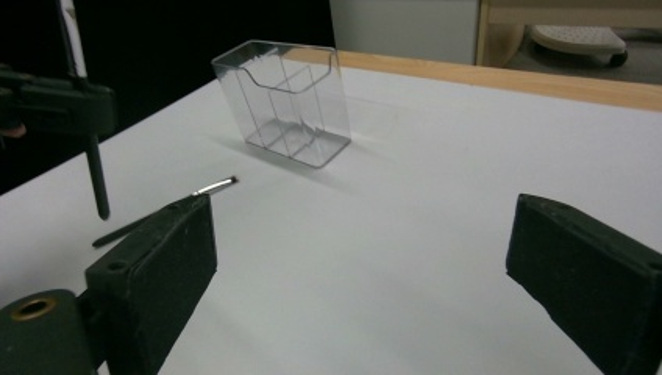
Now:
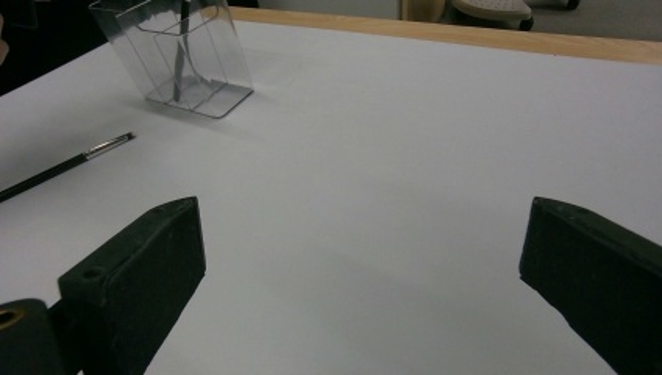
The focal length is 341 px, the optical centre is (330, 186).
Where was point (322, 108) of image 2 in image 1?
[423, 164]
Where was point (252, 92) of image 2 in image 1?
[349, 142]
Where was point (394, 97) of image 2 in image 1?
[502, 157]
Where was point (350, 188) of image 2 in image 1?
[463, 259]
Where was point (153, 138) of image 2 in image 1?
[255, 183]
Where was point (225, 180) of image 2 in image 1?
[328, 236]
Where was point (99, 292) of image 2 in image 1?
on the gripper
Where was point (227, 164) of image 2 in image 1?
[328, 219]
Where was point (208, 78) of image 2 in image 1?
[312, 127]
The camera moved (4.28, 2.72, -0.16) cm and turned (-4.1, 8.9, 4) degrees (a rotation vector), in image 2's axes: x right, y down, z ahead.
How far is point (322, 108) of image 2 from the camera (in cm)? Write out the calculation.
Same point in image 1: (423, 164)
Lens distortion: small
With the camera's turn undone = (423, 164) rotated by (4.1, -8.9, -4) degrees = (366, 136)
Disparity in x = 366 - 322 = 44 px
Pixels from centre = 366 - 330 = 36 px
Depth = (focal length * move right - pixels from centre * move ahead) / disparity = (341 * 4.28 - 36 * (-0.16)) / 44 = (1459.48 - (-5.76)) / 44 = 1465.24 / 44 = 33.3 cm
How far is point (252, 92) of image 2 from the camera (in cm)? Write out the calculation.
Same point in image 1: (349, 142)
Lens distortion: small
With the camera's turn undone = (349, 142) rotated by (4.1, -8.9, -4) degrees = (292, 117)
Disparity in x = 292 - 252 = 40 px
Pixels from centre = 292 - 330 = -38 px
Depth = (focal length * move right - pixels from centre * move ahead) / disparity = (341 * 4.28 - (-38) * (-0.16)) / 40 = (1459.48 - 6.08) / 40 = 1453.4 / 40 = 36.3 cm
